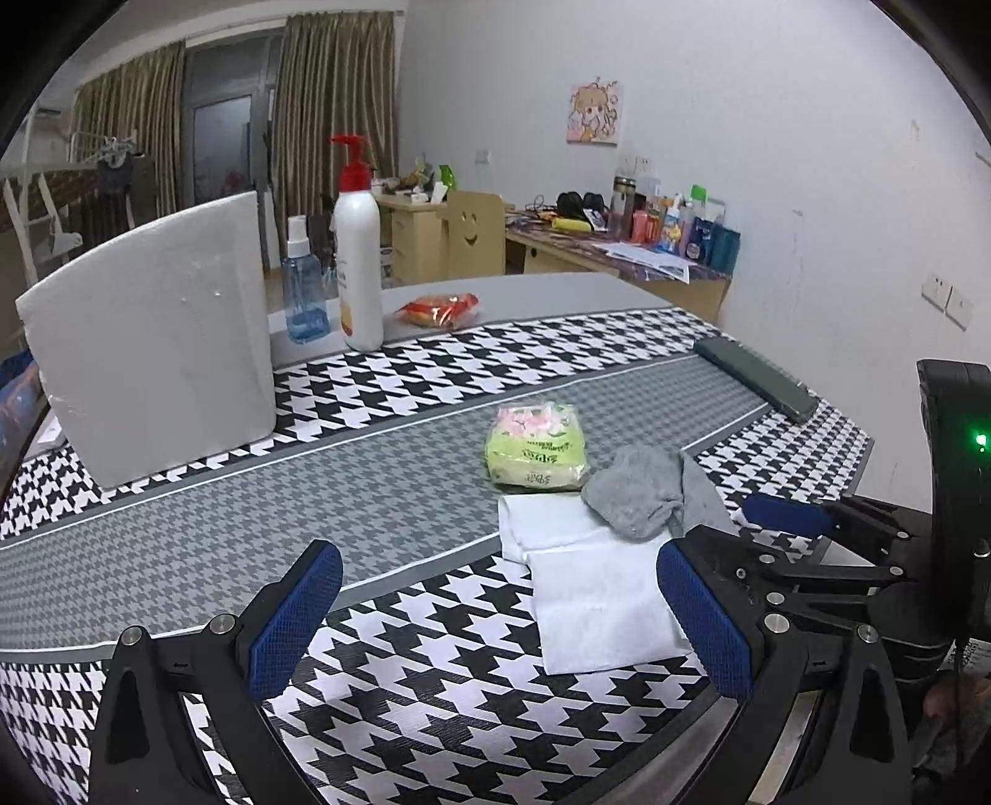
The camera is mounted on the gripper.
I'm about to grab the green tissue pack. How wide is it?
The width across the green tissue pack works out to 2.3 inches.
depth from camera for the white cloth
The scene depth at the white cloth is 6.1 inches.
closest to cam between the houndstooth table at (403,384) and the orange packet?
Comparing how far the houndstooth table and the orange packet are from the camera, the nearer is the houndstooth table.
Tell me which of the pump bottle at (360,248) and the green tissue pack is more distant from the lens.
Seen from the camera, of the pump bottle at (360,248) and the green tissue pack the further one is the pump bottle.
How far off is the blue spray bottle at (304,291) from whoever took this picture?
The range from the camera to the blue spray bottle at (304,291) is 12.7 inches.
